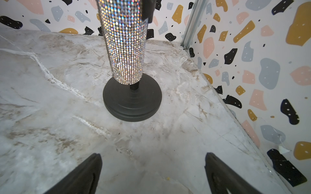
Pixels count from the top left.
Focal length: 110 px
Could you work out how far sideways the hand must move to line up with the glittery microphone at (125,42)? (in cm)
left: 2.4 centimetres
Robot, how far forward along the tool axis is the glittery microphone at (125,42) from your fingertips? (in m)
0.039 metres
